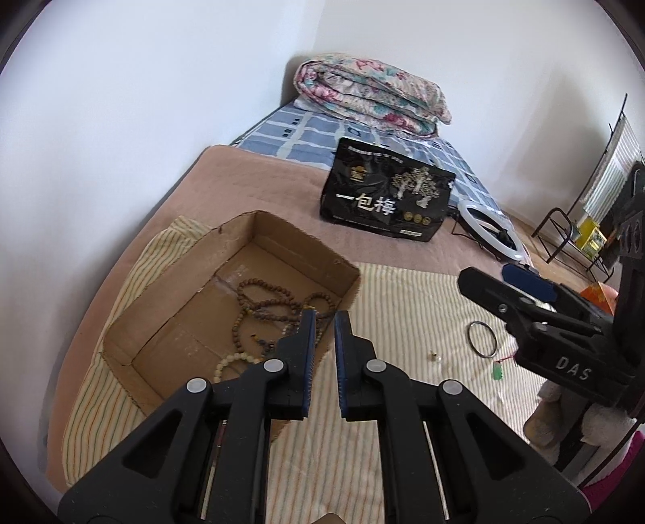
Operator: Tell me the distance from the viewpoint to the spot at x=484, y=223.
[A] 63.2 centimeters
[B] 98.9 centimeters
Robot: [A]
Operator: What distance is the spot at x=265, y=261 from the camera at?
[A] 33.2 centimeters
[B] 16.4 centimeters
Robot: [A]
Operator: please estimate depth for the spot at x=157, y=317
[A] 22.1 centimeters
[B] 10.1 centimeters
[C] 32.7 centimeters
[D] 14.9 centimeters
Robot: [A]
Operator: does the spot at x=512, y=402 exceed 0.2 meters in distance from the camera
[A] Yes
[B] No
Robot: [A]
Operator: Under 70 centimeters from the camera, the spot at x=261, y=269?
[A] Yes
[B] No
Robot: [A]
